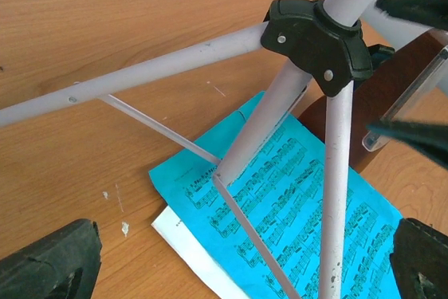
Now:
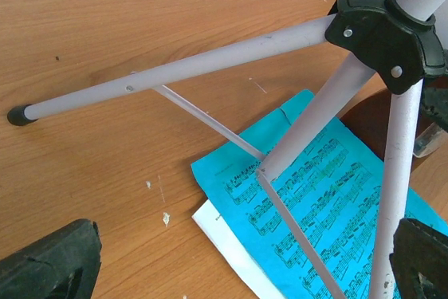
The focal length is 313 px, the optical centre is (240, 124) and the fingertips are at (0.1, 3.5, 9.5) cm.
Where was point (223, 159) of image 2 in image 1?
[182, 164]
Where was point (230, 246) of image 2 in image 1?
[192, 251]
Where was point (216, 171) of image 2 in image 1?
[175, 177]
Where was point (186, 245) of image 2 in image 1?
[147, 253]
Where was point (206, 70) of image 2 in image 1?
[152, 78]
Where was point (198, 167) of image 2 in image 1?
[156, 173]
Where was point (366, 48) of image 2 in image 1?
[299, 53]
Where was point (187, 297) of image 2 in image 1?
out of view
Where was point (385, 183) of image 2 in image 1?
[326, 182]
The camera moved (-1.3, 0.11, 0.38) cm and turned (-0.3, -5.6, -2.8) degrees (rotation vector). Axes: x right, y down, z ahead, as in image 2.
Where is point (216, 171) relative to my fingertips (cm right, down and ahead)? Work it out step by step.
In image 1: (175, 177)
Lens distortion: small
Without the rotation = (175, 177) rotated by (0.3, 5.6, 2.8) degrees = (204, 172)
Disparity in x = 204 - 216 = -12 px
Pixels from centre = 204 - 240 = -36 px
Depth = (focal length × move right - pixels from centre × move ahead) / disparity = (313 × (-1.3) - (-36) × 0.38) / (-12) = (-406.9 - (-13.68)) / (-12) = -393.22 / (-12) = 32.8 cm
Right of the camera = (x - centre x) × depth / focal length = (216 - 240) × 32.8 / 313 = -2.5 cm
Down from the camera = (y - centre y) × depth / focal length = (171 - 124) × 32.8 / 313 = 4.9 cm
From the fingertips = (right, down, depth) - fingertips = (-2.5, 4.9, 32.8) - (0.1, 3.5, 9.5) = (-2.6, 1.4, 23.3) cm
Between the fingers? no
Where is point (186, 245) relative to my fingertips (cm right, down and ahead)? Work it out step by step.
In image 1: (147, 253)
Lens distortion: small, but there's too little parallax to triangulate reliably
Depth ≈ 28.7 cm
Right of the camera = (x - centre x) × depth / focal length = (186 - 240) × 28.7 / 313 = -5.0 cm
Down from the camera = (y - centre y) × depth / focal length = (245 - 124) × 28.7 / 313 = 11.1 cm
From the fingertips = (right, down, depth) - fingertips = (-5.0, 11.1, 28.7) - (0.1, 3.5, 9.5) = (-5.1, 7.6, 19.2) cm
Between the fingers? no
